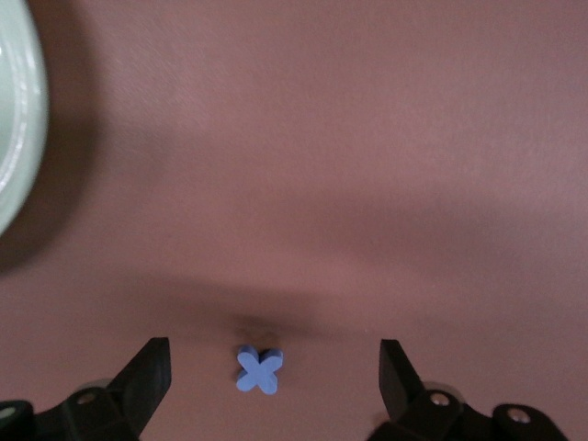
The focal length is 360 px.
Relative to the jaws, the side-to-side position of the green plate at <23, 83> is 101 mm to the left.
